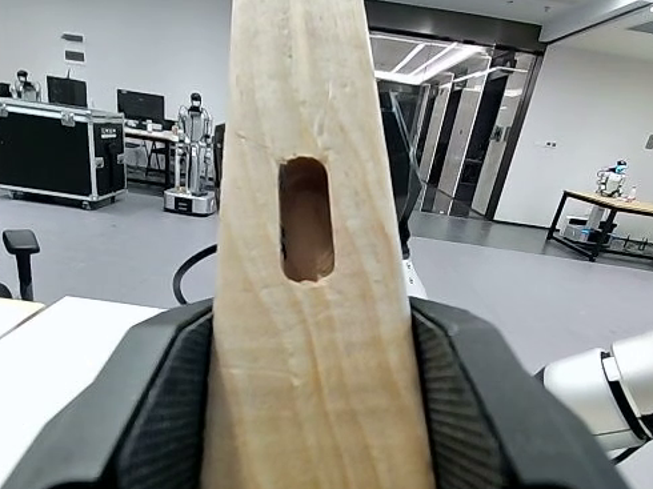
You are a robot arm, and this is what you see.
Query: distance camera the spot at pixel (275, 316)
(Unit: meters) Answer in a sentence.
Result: The depth of the spot at pixel (275, 316) is 0.077 m.
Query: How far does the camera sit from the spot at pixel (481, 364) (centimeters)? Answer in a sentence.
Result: The z-distance from the camera to the spot at pixel (481, 364) is 6.3 cm.
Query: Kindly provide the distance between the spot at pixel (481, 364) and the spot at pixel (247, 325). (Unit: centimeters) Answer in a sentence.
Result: The distance of the spot at pixel (481, 364) from the spot at pixel (247, 325) is about 4.2 cm.
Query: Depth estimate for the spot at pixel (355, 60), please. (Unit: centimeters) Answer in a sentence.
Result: The distance between the lens and the spot at pixel (355, 60) is 10.5 cm.
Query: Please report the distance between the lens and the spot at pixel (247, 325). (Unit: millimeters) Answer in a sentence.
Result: Along the camera's viewing axis, the spot at pixel (247, 325) is 77 mm out.
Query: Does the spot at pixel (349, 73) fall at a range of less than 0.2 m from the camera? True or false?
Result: true
